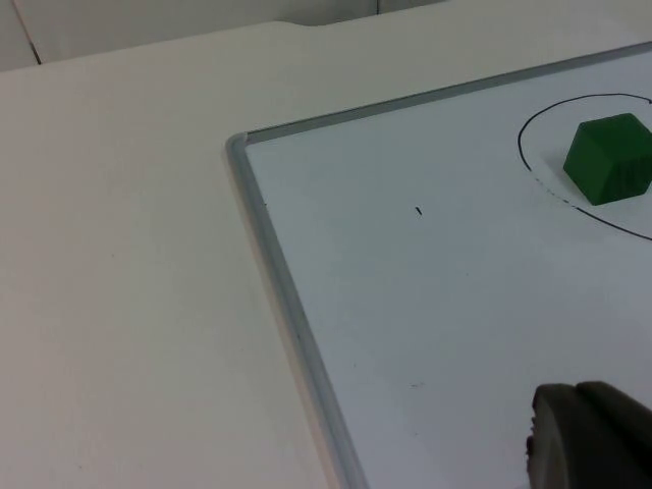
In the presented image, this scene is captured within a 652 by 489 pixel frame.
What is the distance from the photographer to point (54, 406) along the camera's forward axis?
41.4cm

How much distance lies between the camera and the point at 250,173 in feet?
1.833

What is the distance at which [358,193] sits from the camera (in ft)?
1.763

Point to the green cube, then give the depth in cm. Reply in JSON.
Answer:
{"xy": [610, 160], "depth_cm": 48.7}

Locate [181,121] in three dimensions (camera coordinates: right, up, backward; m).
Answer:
(-0.145, 0.131, -0.613)

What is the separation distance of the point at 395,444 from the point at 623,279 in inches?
8.64

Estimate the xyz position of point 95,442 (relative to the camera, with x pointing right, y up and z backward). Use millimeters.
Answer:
(-148, -118, -396)

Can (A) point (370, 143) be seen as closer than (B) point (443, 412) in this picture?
No

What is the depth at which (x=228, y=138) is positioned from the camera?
23.33 inches

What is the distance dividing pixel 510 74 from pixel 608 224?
0.706 feet

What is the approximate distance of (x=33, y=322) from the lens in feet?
1.506

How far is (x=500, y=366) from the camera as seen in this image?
0.423 metres

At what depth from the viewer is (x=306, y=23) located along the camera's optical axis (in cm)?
77.2

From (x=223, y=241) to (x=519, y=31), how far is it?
17.10 inches

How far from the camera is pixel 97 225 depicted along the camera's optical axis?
0.522 m

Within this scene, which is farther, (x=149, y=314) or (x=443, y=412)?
(x=149, y=314)

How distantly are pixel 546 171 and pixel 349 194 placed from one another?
0.569ft

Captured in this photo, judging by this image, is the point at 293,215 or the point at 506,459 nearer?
the point at 506,459
